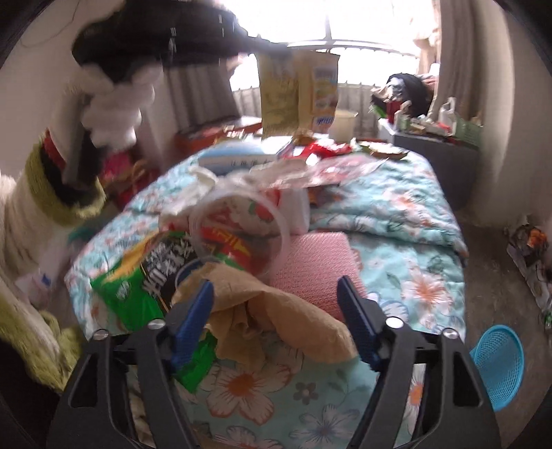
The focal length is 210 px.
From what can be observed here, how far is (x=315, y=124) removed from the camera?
0.185 metres

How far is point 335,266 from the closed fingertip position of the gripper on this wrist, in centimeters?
7.0

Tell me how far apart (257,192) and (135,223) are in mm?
269

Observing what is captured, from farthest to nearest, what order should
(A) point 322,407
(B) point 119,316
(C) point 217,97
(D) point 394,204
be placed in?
1. (C) point 217,97
2. (D) point 394,204
3. (B) point 119,316
4. (A) point 322,407

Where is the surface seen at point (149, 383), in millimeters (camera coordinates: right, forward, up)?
(-37, 42, -47)

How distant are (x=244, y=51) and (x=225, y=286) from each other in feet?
0.602

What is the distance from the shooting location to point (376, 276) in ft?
0.621

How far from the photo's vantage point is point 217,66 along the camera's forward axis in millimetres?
1049

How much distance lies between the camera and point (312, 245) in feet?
0.657

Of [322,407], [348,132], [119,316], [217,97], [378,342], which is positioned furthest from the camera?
[217,97]

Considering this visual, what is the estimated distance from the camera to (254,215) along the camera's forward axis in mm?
208

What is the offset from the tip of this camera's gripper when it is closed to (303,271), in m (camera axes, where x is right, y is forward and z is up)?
(0.023, 0.045, 0.000)

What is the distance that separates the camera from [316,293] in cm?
15.4

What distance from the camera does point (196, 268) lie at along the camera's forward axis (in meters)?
0.187

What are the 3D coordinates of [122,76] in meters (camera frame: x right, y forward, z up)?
(-0.103, 0.089, 0.104)

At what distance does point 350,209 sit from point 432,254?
0.117 metres

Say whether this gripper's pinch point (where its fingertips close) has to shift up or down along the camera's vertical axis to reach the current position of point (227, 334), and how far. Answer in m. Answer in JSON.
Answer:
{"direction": "down", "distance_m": 0.035}

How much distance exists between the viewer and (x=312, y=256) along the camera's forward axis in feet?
0.618

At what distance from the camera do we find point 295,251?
0.637 ft

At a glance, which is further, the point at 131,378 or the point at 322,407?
the point at 131,378

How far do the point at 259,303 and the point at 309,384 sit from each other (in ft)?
0.236

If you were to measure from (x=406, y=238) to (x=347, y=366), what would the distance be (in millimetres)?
159

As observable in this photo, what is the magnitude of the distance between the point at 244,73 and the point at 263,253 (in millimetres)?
2467

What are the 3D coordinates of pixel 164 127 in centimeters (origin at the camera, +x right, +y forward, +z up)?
(-73.8, 117.4, 67.3)

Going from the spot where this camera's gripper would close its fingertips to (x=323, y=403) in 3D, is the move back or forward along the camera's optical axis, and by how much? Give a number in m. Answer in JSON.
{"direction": "back", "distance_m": 0.023}

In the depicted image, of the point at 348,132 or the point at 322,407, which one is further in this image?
the point at 348,132

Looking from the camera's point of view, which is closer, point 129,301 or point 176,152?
point 129,301
